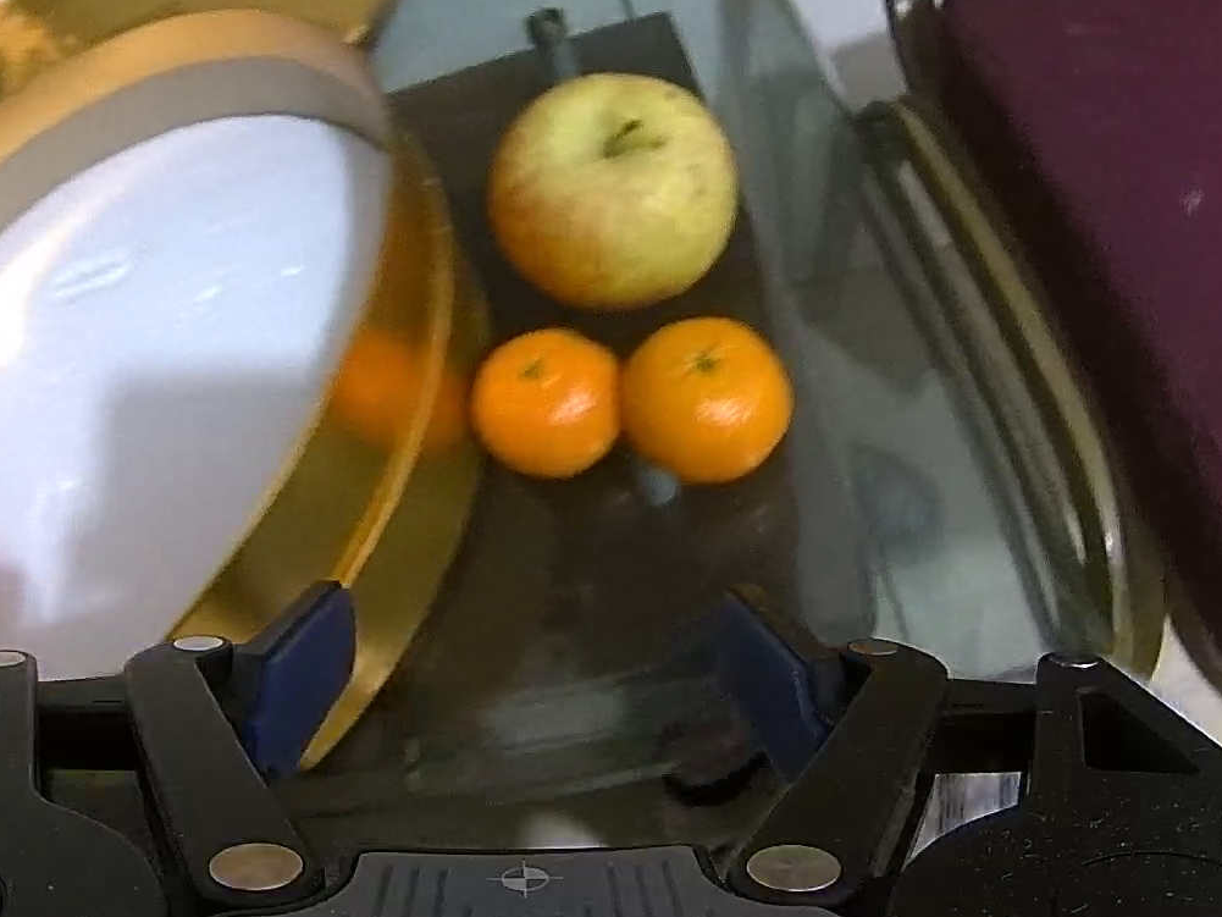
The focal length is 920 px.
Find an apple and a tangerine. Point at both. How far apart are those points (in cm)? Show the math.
Apple: pixel (613, 186), depth ~ 26.4 cm
Tangerine: pixel (708, 401), depth ~ 24.6 cm
Difference in the image plane ~ 6.7 cm
Depth difference = 26.4 - 24.6 = 1.8 cm
Total distance = sqrt(difference in the image plane**2 + depth difference**2) = sqrt(6.7**2 + 1.8**2) = 6.9 cm
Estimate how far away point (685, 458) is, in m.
0.249
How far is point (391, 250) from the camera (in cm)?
24.6
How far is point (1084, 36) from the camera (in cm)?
32.3
